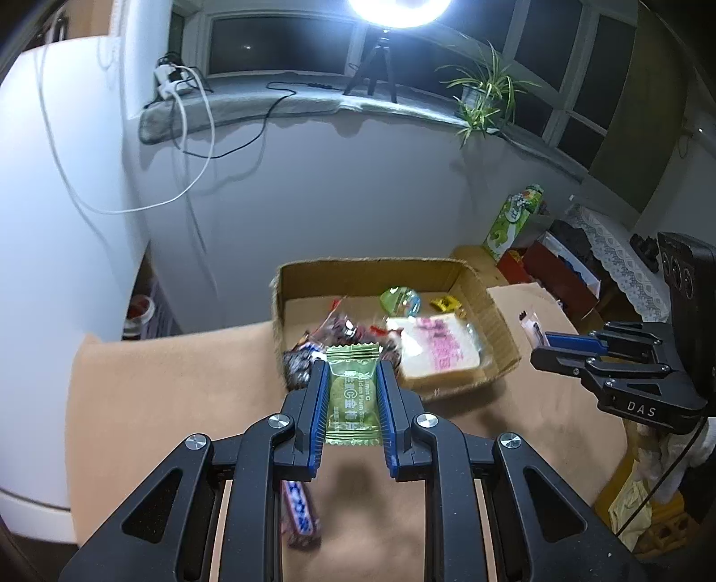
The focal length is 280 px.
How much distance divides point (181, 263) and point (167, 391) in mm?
528

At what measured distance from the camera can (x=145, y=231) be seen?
1.709ft

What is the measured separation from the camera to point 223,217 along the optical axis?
59.3 cm

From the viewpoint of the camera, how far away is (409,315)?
0.334m

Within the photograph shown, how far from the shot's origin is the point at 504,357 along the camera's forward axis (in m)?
0.289

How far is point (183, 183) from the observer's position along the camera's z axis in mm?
489

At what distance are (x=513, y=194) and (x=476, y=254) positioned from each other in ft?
0.880

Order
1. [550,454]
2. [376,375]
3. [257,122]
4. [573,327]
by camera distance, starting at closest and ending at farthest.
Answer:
[376,375]
[550,454]
[573,327]
[257,122]

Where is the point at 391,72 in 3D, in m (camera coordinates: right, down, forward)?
(0.089, -0.521, 0.475)

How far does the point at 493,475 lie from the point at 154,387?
12.25 inches

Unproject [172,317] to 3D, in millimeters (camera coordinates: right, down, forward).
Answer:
(-589, 64, 758)

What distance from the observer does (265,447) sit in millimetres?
65

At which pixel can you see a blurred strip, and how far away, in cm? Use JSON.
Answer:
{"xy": [300, 514], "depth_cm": 17.0}

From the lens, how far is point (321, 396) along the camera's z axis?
0.095m

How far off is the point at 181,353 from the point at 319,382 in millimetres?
245

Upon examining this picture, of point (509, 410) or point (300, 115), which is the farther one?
point (300, 115)

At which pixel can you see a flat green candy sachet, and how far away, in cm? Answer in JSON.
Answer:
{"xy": [351, 403], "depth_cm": 11.2}

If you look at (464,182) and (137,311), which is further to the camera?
(464,182)

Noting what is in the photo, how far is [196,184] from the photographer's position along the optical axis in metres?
0.504
